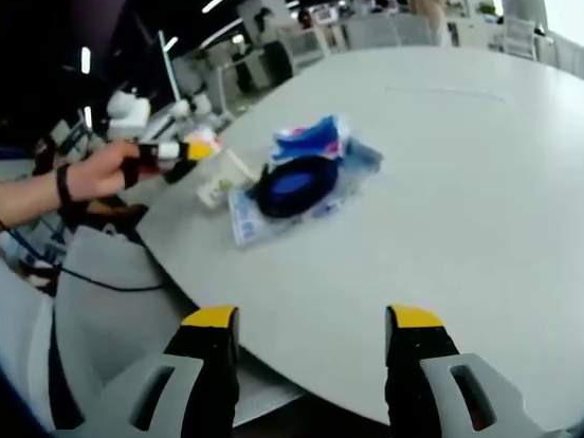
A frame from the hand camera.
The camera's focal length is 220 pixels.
**Question:** what is distance of the spot at x=494, y=200 to the camera
Round it. Tell me briefly.
**Answer:** About 17 centimetres.

**Question:** i need the depth for the spot at x=446, y=267
Round it. Tell me briefly.
**Answer:** It's roughly 16 centimetres from the lens.

**Question:** hey which is further back, the spot at x=163, y=302 or the spot at x=153, y=85
Tell me briefly.
**Answer:** It's the spot at x=153, y=85.

